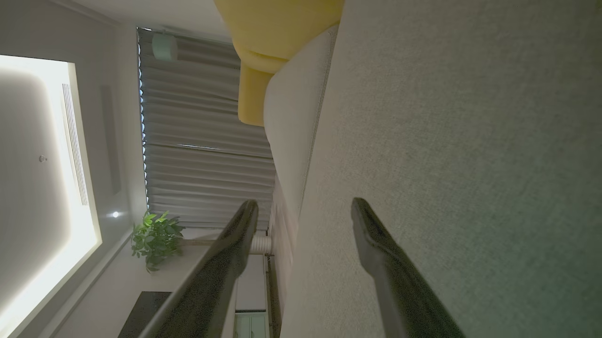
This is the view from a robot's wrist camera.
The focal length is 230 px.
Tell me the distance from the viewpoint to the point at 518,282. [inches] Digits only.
4
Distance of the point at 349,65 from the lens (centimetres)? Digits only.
27
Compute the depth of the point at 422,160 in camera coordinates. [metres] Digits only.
0.15
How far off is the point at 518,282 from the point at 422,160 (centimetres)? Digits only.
8
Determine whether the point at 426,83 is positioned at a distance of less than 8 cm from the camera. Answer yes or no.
no
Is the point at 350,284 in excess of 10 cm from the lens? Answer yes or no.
yes
